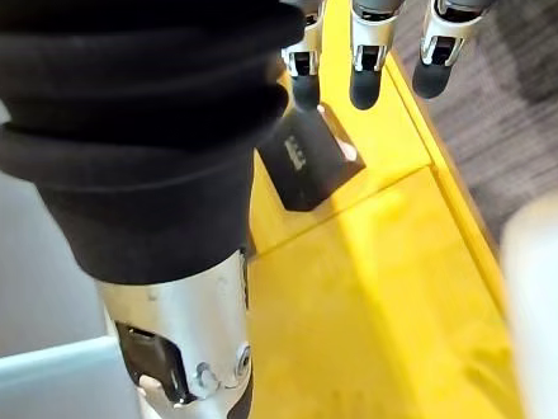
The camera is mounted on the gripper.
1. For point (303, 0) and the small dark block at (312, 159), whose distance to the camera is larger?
The small dark block at (312, 159), I'd say.
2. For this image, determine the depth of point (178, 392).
The camera is 66mm from point (178, 392).
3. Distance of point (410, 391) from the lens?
Looks like 385mm.
